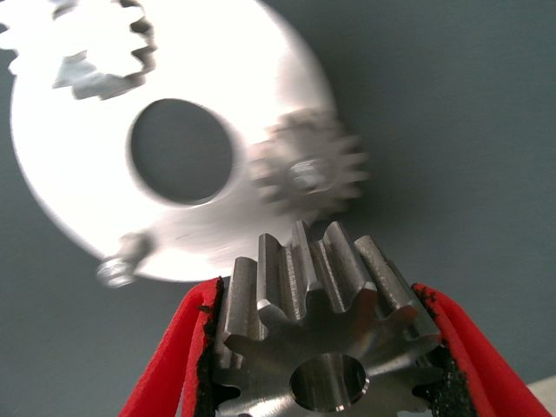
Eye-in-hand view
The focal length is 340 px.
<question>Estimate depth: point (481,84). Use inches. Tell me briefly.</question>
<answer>6.2 inches or so.</answer>
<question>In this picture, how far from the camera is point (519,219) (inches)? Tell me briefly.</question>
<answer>7.6 inches or so.</answer>
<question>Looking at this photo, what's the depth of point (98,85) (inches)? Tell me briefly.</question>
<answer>Maybe 5.2 inches.</answer>
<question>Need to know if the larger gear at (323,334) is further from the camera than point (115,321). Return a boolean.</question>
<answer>False</answer>
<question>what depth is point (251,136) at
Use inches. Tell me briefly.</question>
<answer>Roughly 5.9 inches.</answer>
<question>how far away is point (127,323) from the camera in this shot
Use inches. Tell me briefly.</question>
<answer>About 7.7 inches.</answer>
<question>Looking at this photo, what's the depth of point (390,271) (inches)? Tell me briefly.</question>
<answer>3.0 inches.</answer>
